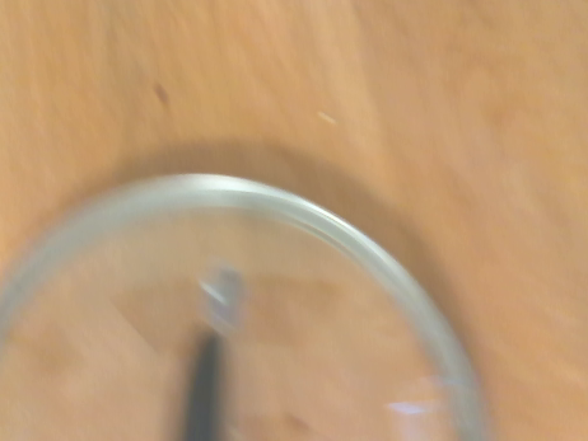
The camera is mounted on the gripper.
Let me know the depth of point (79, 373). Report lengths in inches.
10.2 in
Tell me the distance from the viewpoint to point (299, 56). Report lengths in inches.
11.2 in
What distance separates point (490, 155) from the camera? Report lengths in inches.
11.1 in
